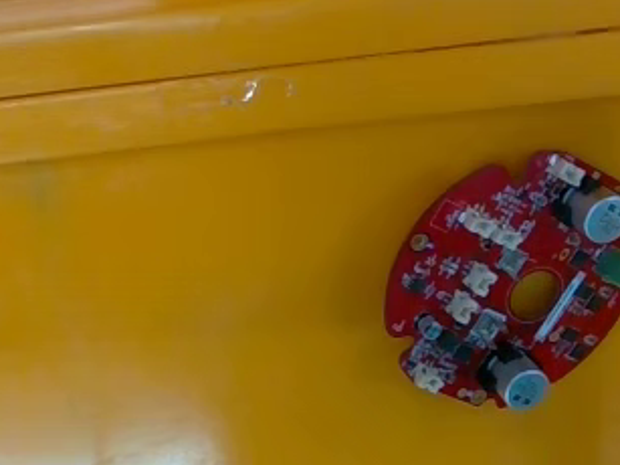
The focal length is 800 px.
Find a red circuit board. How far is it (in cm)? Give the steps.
Location: (524, 227)
Edges: (443, 393), (581, 162)
Size in the image = √((581 − 443)² + (393 − 162)²) = 269 px
Actual size ≈ 9.0 cm
Distance = focal length × actual size ÷ size in the image = 800 × 9.0 ÷ 269 = 26.8 cm
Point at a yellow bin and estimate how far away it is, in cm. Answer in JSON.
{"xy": [110, 65], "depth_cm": 18.2}
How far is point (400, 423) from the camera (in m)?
0.292
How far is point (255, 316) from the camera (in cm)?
27.4
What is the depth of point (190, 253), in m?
0.265
